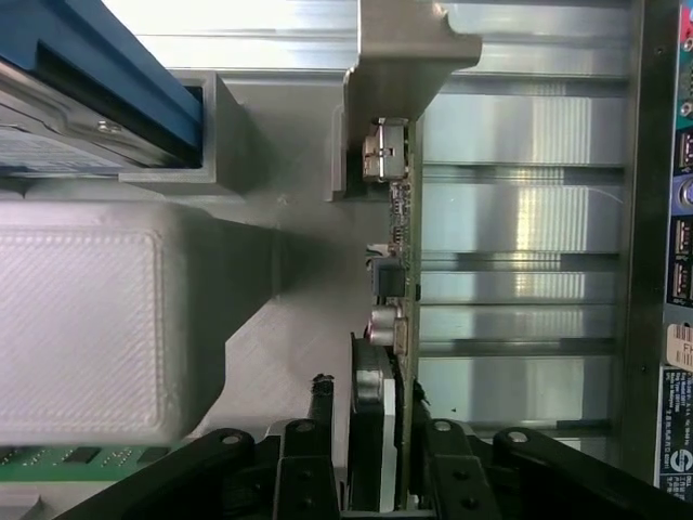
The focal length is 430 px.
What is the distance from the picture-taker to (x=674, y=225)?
0.568 feet

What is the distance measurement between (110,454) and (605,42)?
0.918ft

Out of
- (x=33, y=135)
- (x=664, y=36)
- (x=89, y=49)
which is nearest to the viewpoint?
(x=89, y=49)

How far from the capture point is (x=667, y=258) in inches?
6.95

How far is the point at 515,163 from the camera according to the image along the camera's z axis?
0.19 metres

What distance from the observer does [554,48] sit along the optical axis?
0.19 m

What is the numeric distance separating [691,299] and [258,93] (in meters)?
0.20

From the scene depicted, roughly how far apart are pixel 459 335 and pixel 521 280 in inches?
1.49

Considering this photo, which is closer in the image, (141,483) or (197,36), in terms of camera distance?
(141,483)

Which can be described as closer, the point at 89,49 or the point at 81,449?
the point at 89,49

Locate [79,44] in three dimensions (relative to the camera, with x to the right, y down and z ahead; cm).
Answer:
(-4.9, -4.1, 7.8)

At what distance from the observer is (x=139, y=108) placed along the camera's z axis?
0.10 meters

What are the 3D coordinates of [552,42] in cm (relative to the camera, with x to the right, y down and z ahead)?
(9.2, -9.8, 18.7)

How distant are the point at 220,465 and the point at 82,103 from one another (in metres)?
0.08

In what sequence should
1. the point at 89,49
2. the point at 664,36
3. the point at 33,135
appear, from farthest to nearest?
the point at 664,36 → the point at 33,135 → the point at 89,49

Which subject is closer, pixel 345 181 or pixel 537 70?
pixel 345 181

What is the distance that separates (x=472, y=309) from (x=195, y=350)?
0.16 metres

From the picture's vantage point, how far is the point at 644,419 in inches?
7.24

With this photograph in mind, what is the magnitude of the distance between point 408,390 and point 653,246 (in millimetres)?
135

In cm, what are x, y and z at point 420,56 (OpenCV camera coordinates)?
(1.2, -3.3, 6.6)

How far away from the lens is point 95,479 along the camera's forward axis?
6.46 inches

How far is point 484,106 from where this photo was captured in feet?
0.62

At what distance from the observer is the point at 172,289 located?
4.8 centimetres
